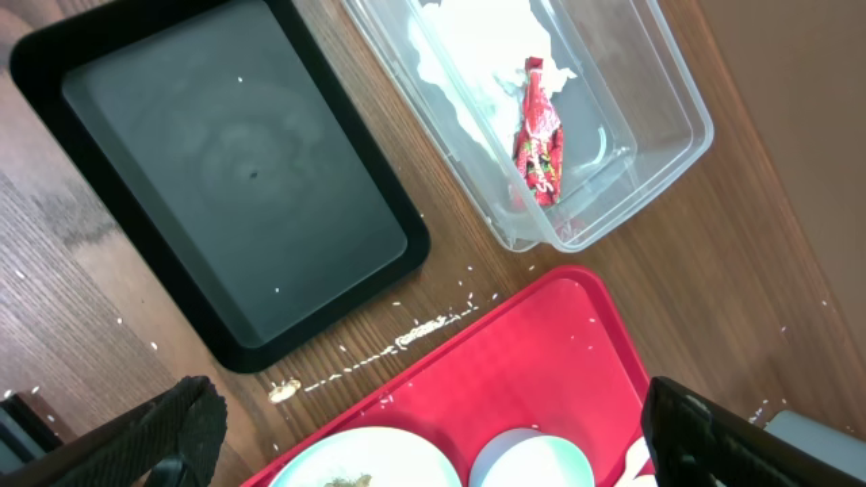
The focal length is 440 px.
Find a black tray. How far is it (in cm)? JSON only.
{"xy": [218, 142], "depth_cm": 35.0}
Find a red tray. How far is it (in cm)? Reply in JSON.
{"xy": [539, 369], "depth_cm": 43.6}
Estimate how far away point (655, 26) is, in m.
0.358
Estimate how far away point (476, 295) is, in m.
0.418
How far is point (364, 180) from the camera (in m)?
0.384
